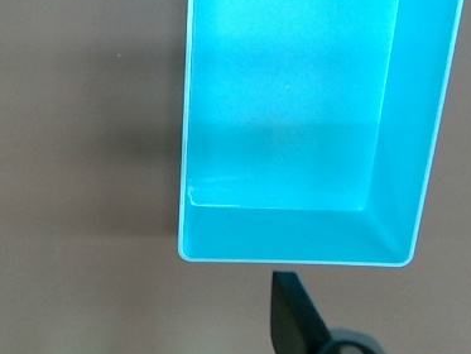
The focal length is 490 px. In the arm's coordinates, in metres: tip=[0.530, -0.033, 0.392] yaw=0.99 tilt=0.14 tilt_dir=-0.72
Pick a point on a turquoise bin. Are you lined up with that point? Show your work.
Turquoise bin: pixel (419, 90)
Going straight down, the gripper lands at: (157, 71)
Error right in the image ≈ 0.261 m
Error up in the image ≈ -0.008 m
Image right, in the arm's axes = (cos(yaw), sin(yaw)) = (cos(0.99), sin(0.99)) = (0.549, 0.836)
Image up, in the arm's axes = (-sin(yaw), cos(yaw)) = (-0.836, 0.549)
Move = error right · image right + error up · image up = 0.261 · (0.549, 0.836) + (-0.008) · (-0.836, 0.549) = (0.150, 0.214) m
Target = tip + move = (0.530, -0.033) + (0.150, 0.214) = (0.680, 0.181) m
Length of the move = √(0.150² + 0.214²) = 0.261 m
Lined up (within 0.02 m)? 0.261 ≥ 0.02, so no
